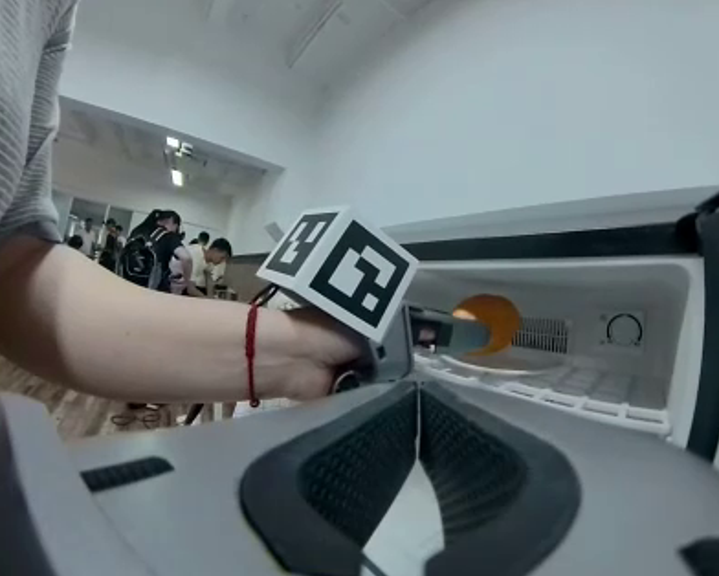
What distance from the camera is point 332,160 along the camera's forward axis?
6.629ft

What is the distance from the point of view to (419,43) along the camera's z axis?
1.296 meters

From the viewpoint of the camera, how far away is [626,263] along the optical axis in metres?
0.128

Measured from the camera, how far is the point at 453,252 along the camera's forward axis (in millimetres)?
256

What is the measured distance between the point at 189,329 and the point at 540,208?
899 millimetres

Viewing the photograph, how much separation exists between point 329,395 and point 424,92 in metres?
1.542

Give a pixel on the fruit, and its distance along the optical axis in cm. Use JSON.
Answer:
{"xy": [505, 320], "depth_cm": 27.4}

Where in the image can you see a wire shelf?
(593, 384)

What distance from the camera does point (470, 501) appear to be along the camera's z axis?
0.073 meters

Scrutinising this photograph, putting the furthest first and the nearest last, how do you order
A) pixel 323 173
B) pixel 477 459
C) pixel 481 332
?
pixel 323 173 → pixel 481 332 → pixel 477 459

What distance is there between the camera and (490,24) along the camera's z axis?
0.851m

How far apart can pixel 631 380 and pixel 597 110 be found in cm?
80.0

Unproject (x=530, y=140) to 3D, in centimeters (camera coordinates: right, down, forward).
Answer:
(56.6, -49.3, 73.2)

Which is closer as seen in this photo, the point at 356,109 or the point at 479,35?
the point at 479,35

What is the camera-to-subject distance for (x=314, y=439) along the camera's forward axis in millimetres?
74

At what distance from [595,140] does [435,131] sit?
0.748m

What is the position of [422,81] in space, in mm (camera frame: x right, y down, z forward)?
(309, -1120, 1232)

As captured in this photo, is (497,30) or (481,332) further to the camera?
(497,30)

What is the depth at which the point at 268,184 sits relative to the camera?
2.641 m
